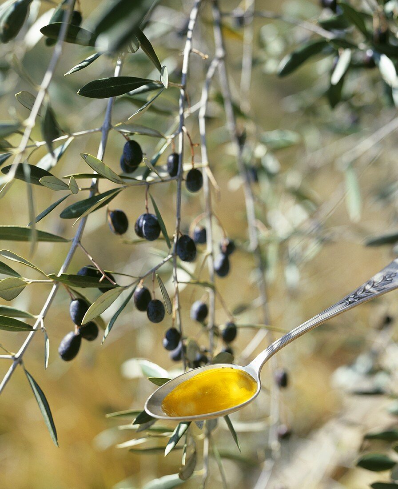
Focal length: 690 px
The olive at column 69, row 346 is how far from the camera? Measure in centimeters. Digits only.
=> 40.1
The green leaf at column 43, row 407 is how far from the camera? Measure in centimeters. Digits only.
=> 39.4
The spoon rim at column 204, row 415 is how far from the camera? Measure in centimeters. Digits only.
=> 36.6
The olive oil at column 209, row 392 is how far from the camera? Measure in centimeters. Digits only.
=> 40.4
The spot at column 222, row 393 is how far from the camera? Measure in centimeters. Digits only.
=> 40.4
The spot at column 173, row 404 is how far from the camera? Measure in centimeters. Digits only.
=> 39.4
